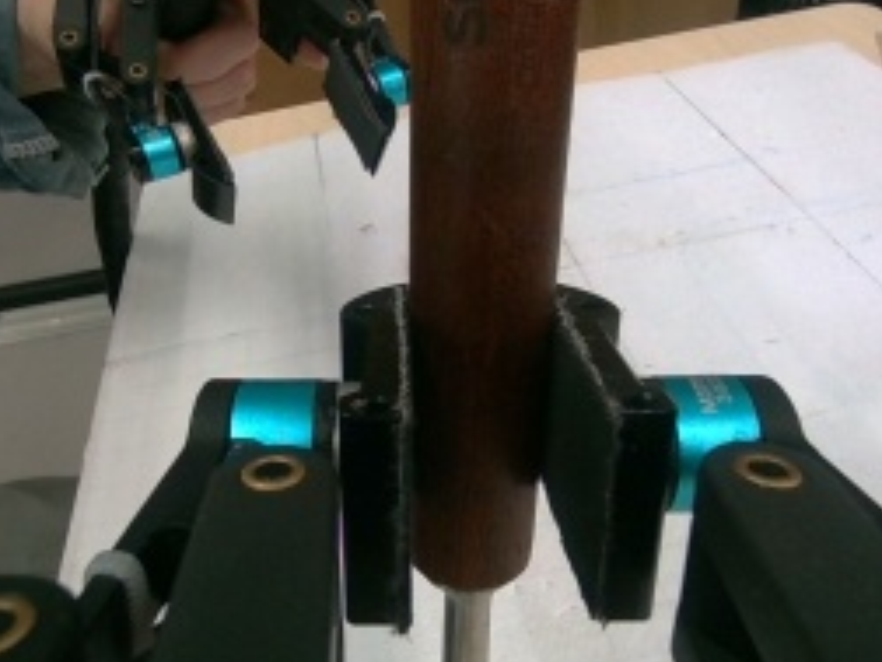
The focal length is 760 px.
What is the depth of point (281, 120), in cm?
60.1
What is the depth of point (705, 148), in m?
0.46
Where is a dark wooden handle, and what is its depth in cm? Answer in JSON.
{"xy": [495, 5], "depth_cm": 7.5}
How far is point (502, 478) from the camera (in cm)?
9.6
